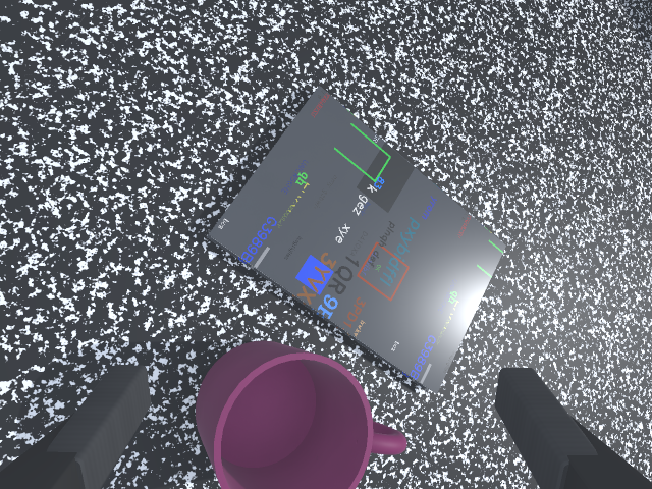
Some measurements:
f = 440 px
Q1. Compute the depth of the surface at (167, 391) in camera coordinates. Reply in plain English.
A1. The depth is 0.252 m.

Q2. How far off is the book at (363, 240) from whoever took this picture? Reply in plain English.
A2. I'd say 0.299 m.

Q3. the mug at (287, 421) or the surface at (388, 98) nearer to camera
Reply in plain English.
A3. The mug at (287, 421), it seems.

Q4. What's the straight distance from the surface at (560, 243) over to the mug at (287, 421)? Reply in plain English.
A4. ~0.277 m

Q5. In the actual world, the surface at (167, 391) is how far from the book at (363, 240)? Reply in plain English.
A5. My estimate is 0.152 m.

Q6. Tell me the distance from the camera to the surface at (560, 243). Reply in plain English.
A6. I'd say 0.384 m.

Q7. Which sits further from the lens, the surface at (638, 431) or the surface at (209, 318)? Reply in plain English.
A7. Farther: the surface at (638, 431)

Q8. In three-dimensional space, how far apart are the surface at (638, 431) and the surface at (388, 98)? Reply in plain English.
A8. 0.364 m or so.

